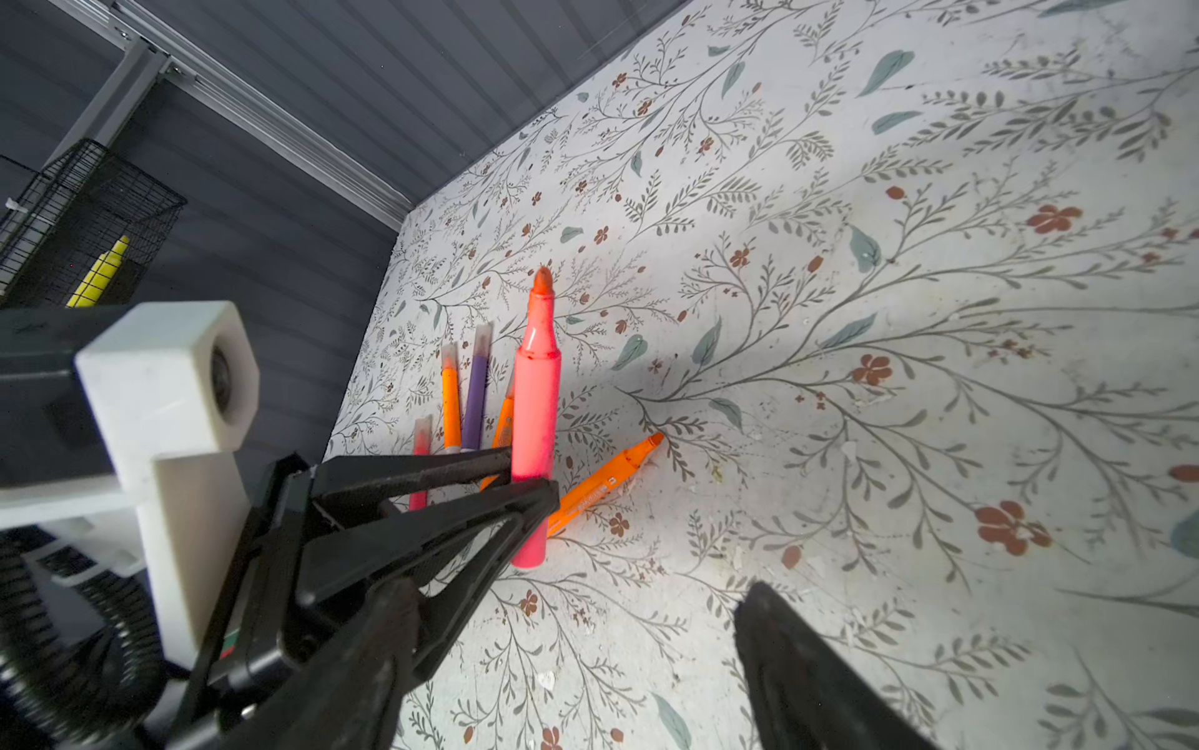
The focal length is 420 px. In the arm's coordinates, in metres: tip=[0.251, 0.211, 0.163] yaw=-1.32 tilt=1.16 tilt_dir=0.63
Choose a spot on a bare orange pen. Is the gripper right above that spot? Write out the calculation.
Bare orange pen: pixel (603, 480)
Where the gripper would land: (786, 624)
Offset right in the image ~ -0.090 m
Offset up in the image ~ 0.079 m
Image right, in the arm's axes = (cos(yaw), sin(yaw)) = (cos(-1.32), sin(-1.32)) = (0.248, -0.969)
Image up, in the arm's axes = (-sin(yaw), cos(yaw)) = (0.969, 0.248)
Move = offset right * image right + offset up * image up = -0.090 * (0.248, -0.969) + 0.079 * (0.969, 0.248) = (0.054, 0.107) m
Target = tip + move = (0.251, 0.211) + (0.054, 0.107) = (0.305, 0.318) m
Distance to move = sqrt(0.054**2 + 0.107**2) = 0.120 m
Lined up (within 0.02 m)? 0.120 >= 0.02, so no
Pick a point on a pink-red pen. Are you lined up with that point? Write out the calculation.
Pink-red pen: pixel (537, 416)
Where the gripper would land: (786, 624)
Offset right in the image ~ -0.026 m
Offset up in the image ~ 0.056 m
Image right, in the arm's axes = (cos(yaw), sin(yaw)) = (cos(-1.32), sin(-1.32)) = (0.248, -0.969)
Image up, in the arm's axes = (-sin(yaw), cos(yaw)) = (0.969, 0.248)
Move = offset right * image right + offset up * image up = -0.026 * (0.248, -0.969) + 0.056 * (0.969, 0.248) = (0.048, 0.039) m
Target = tip + move = (0.251, 0.211) + (0.048, 0.039) = (0.299, 0.250) m
Distance to move = sqrt(0.048**2 + 0.039**2) = 0.062 m
Lined up (within 0.02 m)? 0.062 >= 0.02, so no
